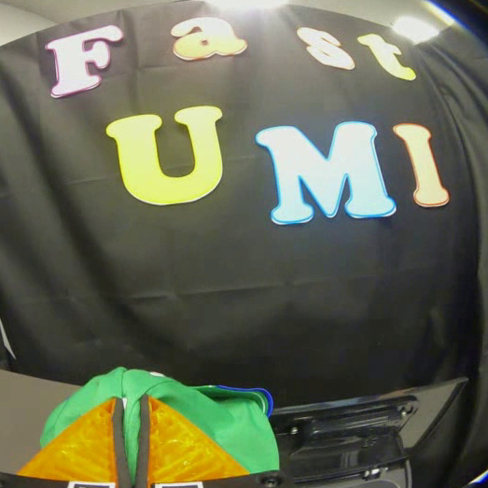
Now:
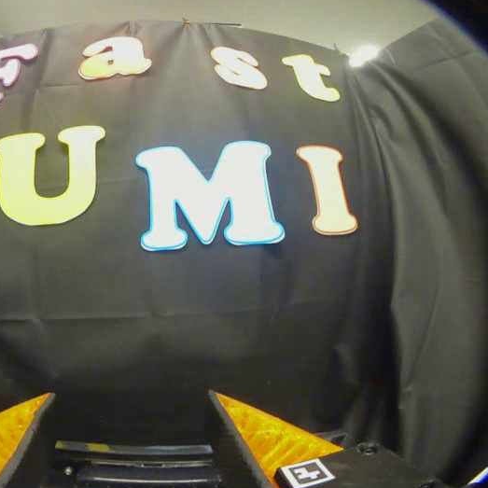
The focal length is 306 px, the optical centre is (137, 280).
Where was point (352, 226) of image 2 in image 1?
[444, 199]
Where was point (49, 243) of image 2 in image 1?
[181, 221]
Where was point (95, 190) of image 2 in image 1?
[222, 168]
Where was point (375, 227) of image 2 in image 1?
[461, 200]
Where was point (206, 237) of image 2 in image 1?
[330, 211]
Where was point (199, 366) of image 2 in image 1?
[323, 331]
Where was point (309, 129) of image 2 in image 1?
[399, 107]
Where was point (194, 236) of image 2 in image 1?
[319, 210]
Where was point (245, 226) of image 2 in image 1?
[363, 200]
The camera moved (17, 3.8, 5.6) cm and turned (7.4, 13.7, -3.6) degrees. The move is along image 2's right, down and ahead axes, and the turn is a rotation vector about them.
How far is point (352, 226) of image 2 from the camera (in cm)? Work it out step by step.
Match in image 1: (444, 199)
Lens distortion: too large to triangulate
Estimated depth ≈ 70.6 cm
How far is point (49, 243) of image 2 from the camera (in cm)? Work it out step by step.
Match in image 1: (181, 221)
Lens distortion: too large to triangulate
Estimated depth ≈ 77.4 cm
